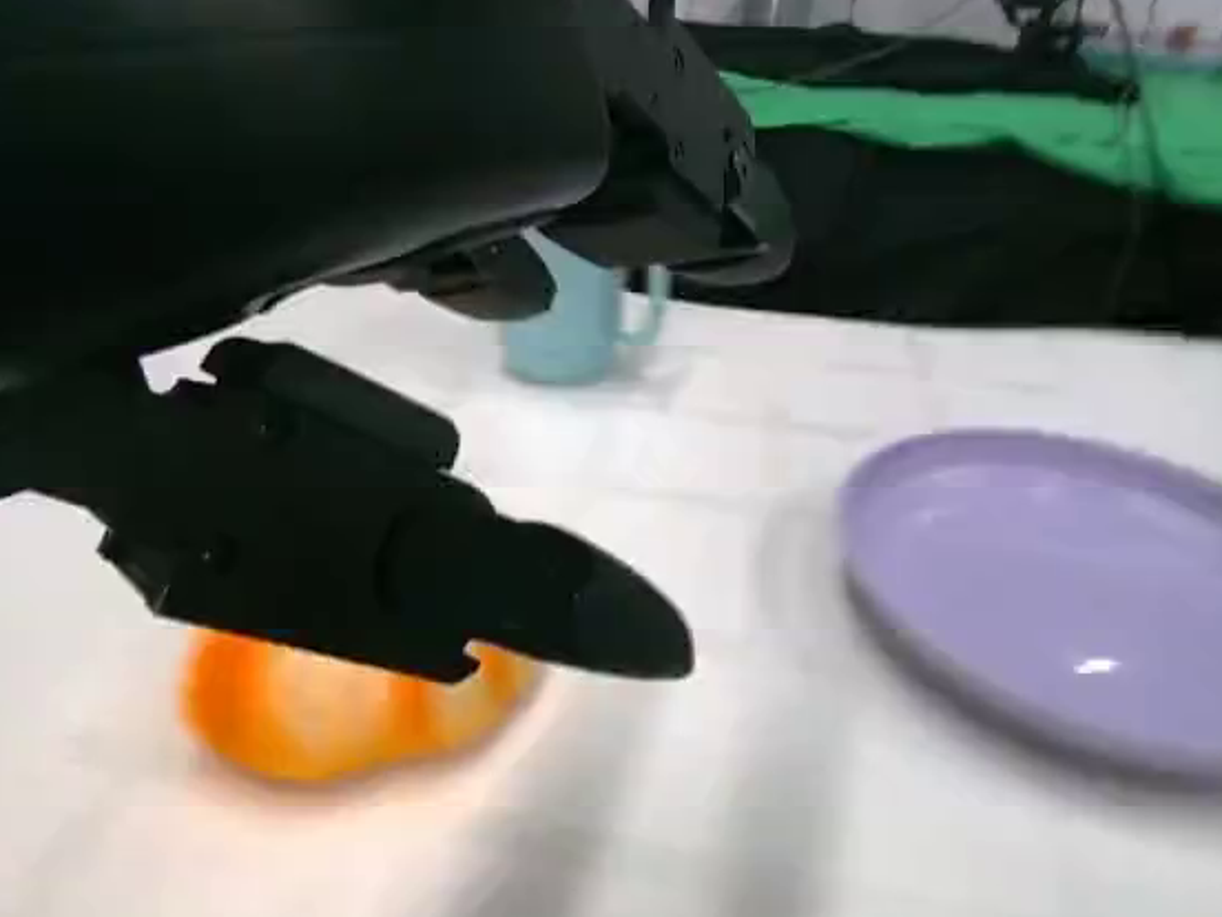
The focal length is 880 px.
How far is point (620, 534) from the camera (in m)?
0.377
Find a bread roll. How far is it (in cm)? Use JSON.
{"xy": [337, 705], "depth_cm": 27.1}
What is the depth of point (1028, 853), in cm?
24.6
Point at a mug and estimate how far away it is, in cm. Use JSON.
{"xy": [581, 328], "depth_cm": 49.0}
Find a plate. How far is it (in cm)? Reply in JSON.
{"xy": [1101, 594], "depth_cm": 34.6}
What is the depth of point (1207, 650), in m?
0.320
